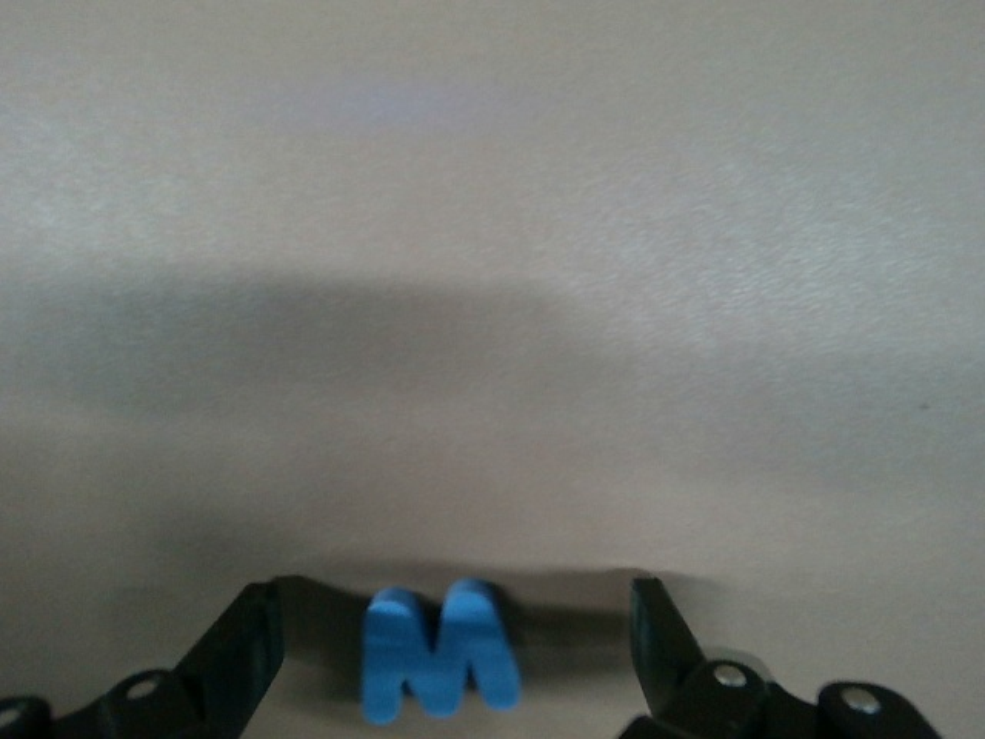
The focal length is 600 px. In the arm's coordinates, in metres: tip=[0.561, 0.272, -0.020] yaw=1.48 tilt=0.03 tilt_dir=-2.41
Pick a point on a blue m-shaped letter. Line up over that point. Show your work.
Blue m-shaped letter: at (402, 658)
Going straight down, the gripper lands at: (456, 588)
Offset right in the picture ≈ -0.011 m
Offset up in the picture ≈ -0.006 m
Picture right, in the arm's axes = (cos(yaw), sin(yaw)) = (cos(1.48), sin(1.48)) = (0.091, 0.996)
Picture up, in the arm's axes = (-sin(yaw), cos(yaw)) = (-0.996, 0.091)
Move = offset right × picture right + offset up × picture up = -0.011 × (0.091, 0.996) + (-0.006) × (-0.996, 0.091) = (0.005, -0.012) m
Target = tip + move = (0.561, 0.272) + (0.005, -0.012) = (0.566, 0.260) m
Length of the move = √(0.005² + (-0.012)²) = 0.013 m
Lined up already (within 0.02 m)? 0.013 < 0.02, so yes
